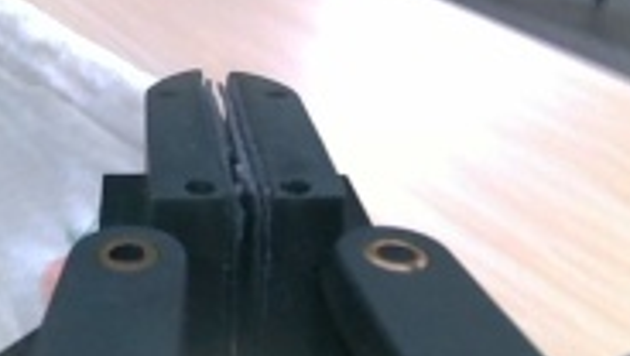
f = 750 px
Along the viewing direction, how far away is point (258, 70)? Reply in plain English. 54.3 centimeters or so.
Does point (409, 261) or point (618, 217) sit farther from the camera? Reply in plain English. I think point (618, 217).
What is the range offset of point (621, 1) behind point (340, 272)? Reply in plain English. Point (621, 1) sits 191.7 centimeters further back.
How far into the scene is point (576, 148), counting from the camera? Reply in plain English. 50.2 centimeters.
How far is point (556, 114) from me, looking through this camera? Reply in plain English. Somewhere near 52.5 centimeters.
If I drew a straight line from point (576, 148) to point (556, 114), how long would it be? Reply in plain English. Straight line: 3.3 centimeters.
